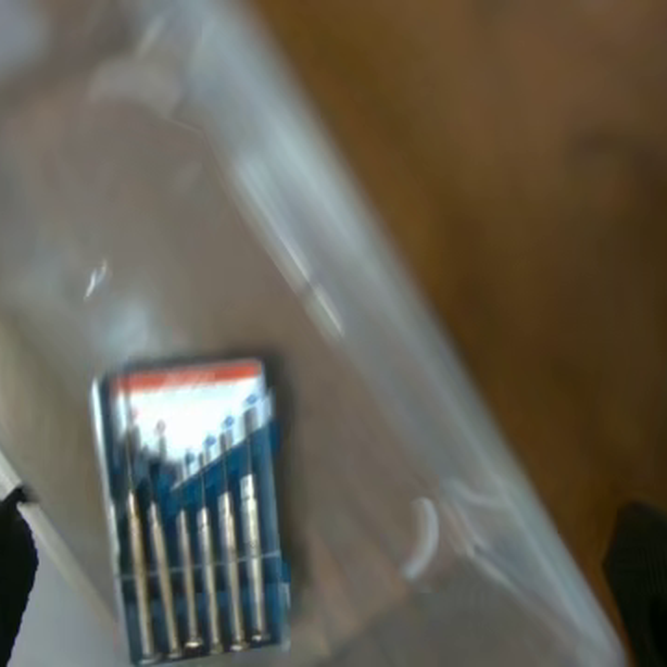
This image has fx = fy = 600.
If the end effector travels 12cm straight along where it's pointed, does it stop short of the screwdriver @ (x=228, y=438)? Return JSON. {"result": true}
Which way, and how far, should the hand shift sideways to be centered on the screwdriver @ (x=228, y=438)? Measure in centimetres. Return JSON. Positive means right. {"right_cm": -4.0}
